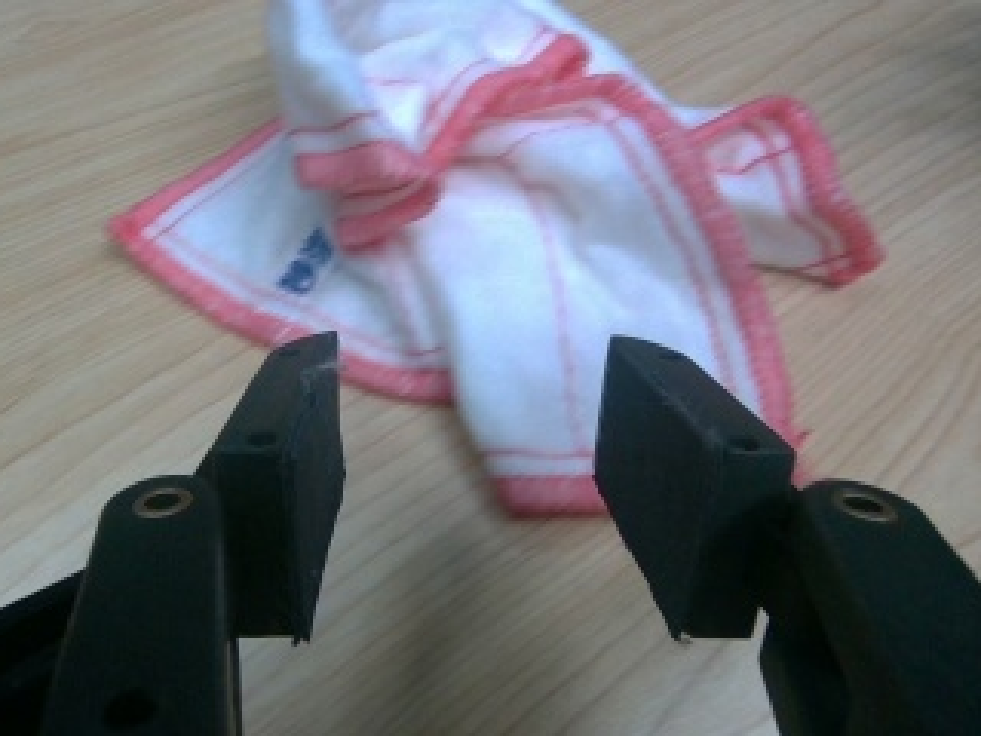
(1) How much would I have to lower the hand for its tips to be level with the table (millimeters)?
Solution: 32 mm.
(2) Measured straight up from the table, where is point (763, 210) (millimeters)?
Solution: 18 mm.
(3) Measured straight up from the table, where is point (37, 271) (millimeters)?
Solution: 0 mm.
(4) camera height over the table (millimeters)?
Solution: 131 mm.
